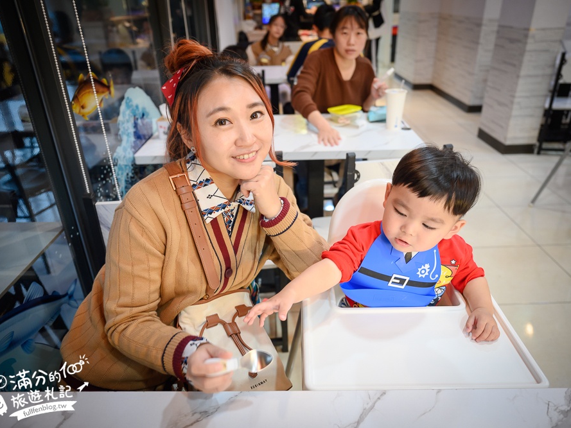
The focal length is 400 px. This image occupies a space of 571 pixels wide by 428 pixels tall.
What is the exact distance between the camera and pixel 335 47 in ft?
8.64

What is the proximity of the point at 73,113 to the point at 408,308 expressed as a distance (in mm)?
1395

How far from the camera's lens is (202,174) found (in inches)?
43.6

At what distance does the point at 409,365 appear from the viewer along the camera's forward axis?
36.0 inches

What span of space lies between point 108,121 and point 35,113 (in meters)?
0.53

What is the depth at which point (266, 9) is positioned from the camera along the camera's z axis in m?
9.34

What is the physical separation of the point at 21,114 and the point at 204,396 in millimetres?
1183

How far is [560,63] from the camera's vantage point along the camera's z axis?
155 inches

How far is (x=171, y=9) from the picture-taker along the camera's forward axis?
3403 millimetres

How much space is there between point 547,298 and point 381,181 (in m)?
1.68

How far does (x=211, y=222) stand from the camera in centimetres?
112

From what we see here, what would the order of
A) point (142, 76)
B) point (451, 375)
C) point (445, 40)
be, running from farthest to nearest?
1. point (445, 40)
2. point (142, 76)
3. point (451, 375)

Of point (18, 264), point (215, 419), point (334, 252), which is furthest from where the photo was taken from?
point (18, 264)

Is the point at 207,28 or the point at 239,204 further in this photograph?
the point at 207,28

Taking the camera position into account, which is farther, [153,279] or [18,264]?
[18,264]

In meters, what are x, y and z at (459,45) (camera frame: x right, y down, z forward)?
(2.73, -2.64, 6.25)

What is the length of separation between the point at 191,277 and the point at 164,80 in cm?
229

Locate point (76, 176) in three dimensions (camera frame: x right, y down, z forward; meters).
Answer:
(-0.82, -0.15, 1.60)

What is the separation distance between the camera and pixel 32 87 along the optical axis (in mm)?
1393

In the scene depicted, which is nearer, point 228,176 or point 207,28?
point 228,176

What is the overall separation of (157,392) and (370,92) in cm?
246

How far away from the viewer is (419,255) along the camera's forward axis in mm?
1115

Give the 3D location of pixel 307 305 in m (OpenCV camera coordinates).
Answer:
(0.06, 0.25, 1.09)
